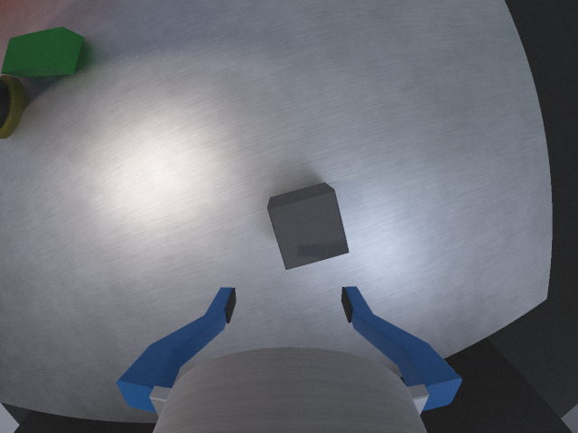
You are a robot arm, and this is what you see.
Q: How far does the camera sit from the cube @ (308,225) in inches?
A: 8.7 inches
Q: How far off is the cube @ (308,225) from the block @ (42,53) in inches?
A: 13.2 inches
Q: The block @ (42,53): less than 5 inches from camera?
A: No
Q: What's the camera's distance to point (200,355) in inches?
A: 12.4 inches
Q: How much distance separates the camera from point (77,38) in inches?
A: 8.3 inches
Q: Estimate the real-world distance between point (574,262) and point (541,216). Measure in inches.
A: 83.9 inches
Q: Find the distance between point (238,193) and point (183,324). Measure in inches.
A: 6.8 inches
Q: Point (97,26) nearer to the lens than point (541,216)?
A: Yes
